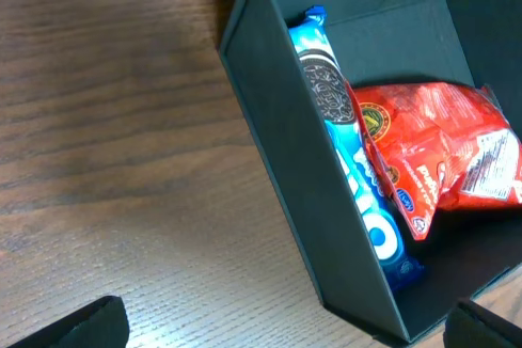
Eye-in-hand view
To slide the blue Oreo biscuit packet seen at (402, 268) away from the centre of the photo, which side of it should I push, right or left?
A: right B: left
B
To line up the gripper with the blue Oreo biscuit packet seen at (402, 268), which way, right or left, should the gripper be moved in the camera's view?
A: right B: left
A
